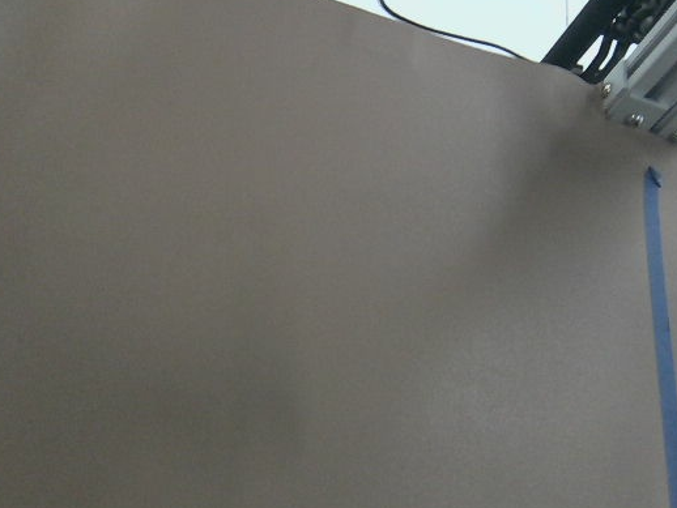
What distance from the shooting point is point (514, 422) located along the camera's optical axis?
26.9 centimetres

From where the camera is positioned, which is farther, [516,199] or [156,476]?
[516,199]

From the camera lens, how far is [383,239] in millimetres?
303

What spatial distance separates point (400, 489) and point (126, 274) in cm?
14.6

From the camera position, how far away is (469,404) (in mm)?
269

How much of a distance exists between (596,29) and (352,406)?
35.9 cm

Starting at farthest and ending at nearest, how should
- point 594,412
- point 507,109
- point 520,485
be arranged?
1. point 507,109
2. point 594,412
3. point 520,485

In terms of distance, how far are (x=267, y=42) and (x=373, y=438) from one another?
227 millimetres

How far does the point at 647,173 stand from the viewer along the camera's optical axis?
0.37 metres

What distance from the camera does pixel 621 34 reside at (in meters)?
0.45

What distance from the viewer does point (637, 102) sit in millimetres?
360

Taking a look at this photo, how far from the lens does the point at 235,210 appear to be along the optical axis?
11.48 inches

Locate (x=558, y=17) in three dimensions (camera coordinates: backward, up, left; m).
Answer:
(-0.605, 0.238, -0.221)

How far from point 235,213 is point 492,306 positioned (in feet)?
0.43

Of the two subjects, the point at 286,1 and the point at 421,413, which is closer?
the point at 421,413

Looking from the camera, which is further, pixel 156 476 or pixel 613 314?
pixel 613 314

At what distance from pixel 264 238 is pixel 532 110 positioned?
19.4cm

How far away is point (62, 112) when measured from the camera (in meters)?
0.30

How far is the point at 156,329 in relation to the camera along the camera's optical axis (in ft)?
0.84

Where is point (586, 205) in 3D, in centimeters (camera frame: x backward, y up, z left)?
(-34.5, 2.8, -14.2)

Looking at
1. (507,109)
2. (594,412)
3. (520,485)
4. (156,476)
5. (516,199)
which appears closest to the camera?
(156,476)

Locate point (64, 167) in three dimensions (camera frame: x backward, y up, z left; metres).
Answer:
(-0.282, 0.039, 0.125)

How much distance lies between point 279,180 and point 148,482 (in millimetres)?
150
